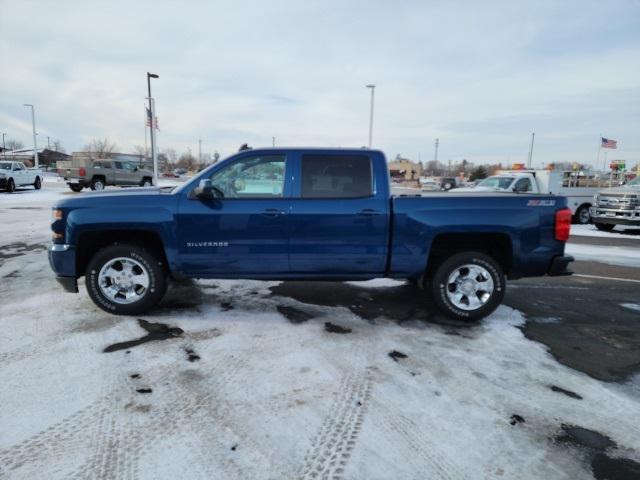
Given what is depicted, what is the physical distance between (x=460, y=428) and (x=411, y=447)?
0.42m

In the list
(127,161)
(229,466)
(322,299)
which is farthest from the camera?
(127,161)

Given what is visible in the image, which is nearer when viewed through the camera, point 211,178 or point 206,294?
point 211,178

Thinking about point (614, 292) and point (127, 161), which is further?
point (127, 161)

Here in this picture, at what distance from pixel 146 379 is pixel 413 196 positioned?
3.16 m

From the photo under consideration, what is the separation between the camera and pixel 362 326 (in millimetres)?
4492

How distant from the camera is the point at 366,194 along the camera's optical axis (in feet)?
15.0

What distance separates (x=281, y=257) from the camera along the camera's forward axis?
15.0ft

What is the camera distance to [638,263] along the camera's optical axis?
8344 millimetres

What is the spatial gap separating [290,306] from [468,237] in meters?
2.22

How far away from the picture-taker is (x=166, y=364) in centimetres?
354

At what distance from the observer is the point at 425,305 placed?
17.4ft

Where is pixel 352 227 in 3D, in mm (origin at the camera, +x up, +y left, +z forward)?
(134, -348, 4504)

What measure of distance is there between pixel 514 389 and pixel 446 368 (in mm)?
539

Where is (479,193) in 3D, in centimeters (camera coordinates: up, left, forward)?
(57, -196, 518)

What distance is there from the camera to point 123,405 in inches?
116

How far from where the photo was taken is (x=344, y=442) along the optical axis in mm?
2605

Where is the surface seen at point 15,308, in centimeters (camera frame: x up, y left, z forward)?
(-79, 349, 483)

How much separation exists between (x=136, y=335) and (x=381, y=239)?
2667 mm

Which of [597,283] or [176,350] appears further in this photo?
[597,283]

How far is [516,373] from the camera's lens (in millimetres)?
3547

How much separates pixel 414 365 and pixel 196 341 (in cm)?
203

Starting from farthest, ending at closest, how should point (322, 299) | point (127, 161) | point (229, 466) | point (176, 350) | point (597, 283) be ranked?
point (127, 161)
point (597, 283)
point (322, 299)
point (176, 350)
point (229, 466)
